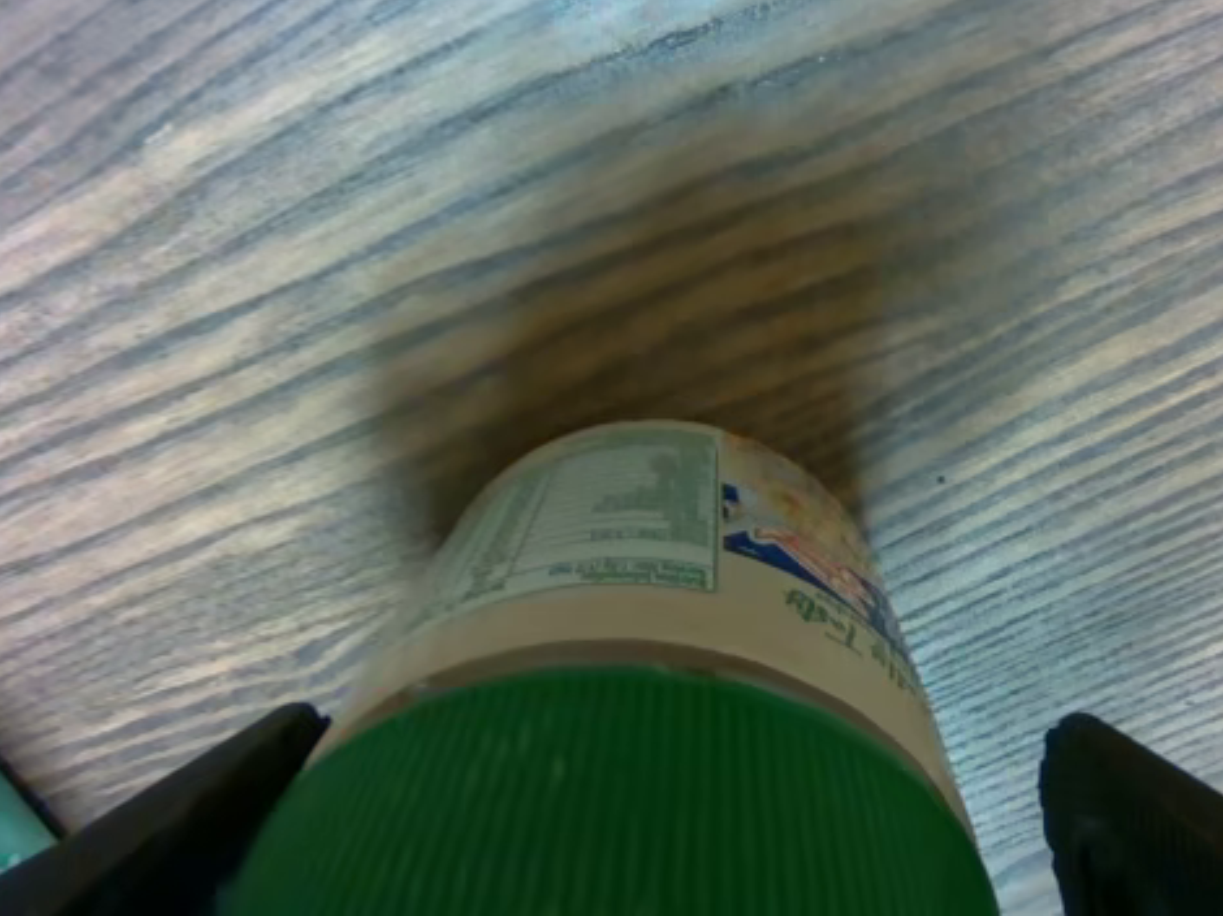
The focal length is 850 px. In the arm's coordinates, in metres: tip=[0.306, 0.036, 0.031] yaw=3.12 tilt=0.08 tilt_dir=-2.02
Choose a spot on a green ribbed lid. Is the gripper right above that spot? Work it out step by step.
Green ribbed lid: pixel (641, 763)
Spot straight below the gripper: (700, 577)
Error right in the image: about -0.005 m
Error up in the image: about 0.022 m, ignoring height (the point only appears below the landing spot because of the viewpoint)
Image right, in the arm's axes = (cos(yaw), sin(yaw)) = (cos(3.12), sin(3.12)) = (-1.000, 0.022)
Image up, in the arm's axes = (-sin(yaw), cos(yaw)) = (-0.022, -1.000)
Move = error right * image right + error up * image up = -0.005 * (-1.000, 0.022) + 0.022 * (-0.022, -1.000) = (0.005, -0.022) m
New position = tip + move = (0.306, 0.036) + (0.005, -0.022) = (0.311, 0.014) m
Distance to move = sqrt(0.005^2 + (-0.022)^2) = 0.023 m
Lined up (within 0.02 m)? 0.023 >= 0.02, so no
